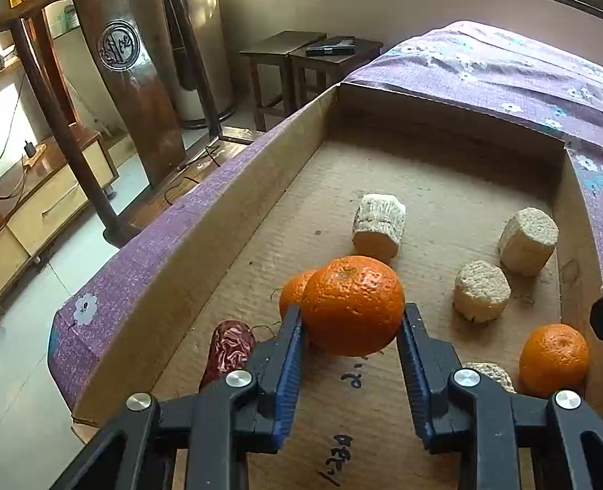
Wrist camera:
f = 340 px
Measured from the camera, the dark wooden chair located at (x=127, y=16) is 0.507 metres away.
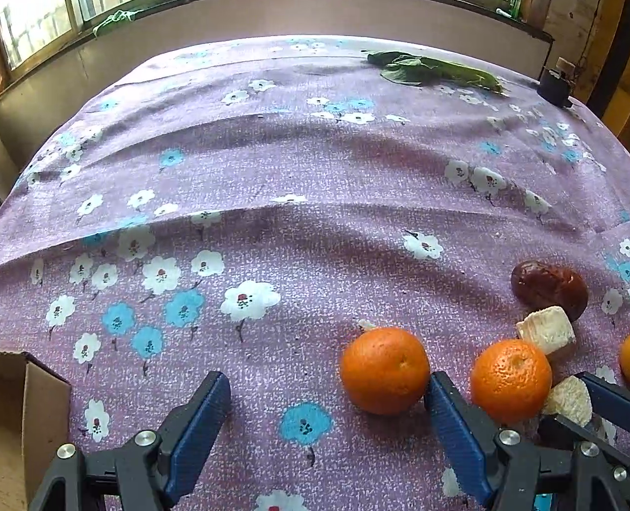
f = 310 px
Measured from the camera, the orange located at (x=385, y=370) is 0.098 metres away.
